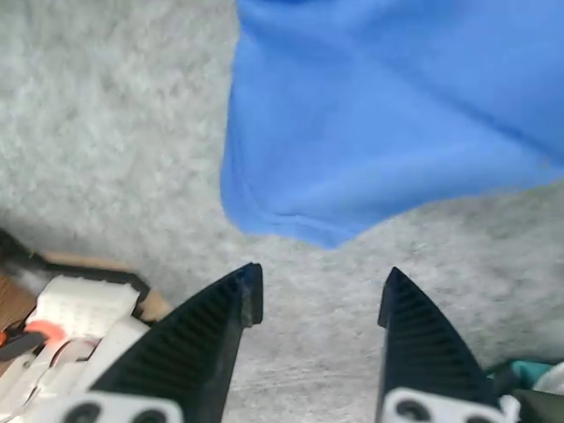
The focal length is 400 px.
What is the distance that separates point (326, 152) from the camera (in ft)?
0.493

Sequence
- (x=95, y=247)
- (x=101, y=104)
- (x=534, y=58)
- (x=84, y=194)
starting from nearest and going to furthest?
(x=534, y=58)
(x=101, y=104)
(x=84, y=194)
(x=95, y=247)

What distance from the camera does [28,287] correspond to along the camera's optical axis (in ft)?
0.853

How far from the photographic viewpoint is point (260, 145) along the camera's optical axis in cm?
15.5

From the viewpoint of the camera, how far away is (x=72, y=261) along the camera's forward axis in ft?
0.767

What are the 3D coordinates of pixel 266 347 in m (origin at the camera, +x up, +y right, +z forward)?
(-0.084, -0.015, 0.247)

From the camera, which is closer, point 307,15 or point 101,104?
point 307,15

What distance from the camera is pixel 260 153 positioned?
0.156m

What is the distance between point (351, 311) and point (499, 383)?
0.082 metres

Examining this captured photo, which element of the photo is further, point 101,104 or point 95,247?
point 95,247

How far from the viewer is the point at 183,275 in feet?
0.720

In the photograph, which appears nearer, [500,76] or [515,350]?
[500,76]

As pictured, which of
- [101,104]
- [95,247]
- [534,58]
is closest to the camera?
[534,58]

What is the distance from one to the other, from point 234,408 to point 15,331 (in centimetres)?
16.2

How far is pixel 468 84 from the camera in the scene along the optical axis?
0.426 feet

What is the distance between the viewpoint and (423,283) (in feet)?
0.612

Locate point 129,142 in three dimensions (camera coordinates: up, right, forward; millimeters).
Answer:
(30, -69, 171)

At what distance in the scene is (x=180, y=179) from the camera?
0.584 ft

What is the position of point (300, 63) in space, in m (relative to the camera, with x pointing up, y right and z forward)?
(0.051, 0.003, 0.136)

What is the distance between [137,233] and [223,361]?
13.0 cm

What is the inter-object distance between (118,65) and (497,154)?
5.60 inches

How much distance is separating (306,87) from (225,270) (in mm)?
110

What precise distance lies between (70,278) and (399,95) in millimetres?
213
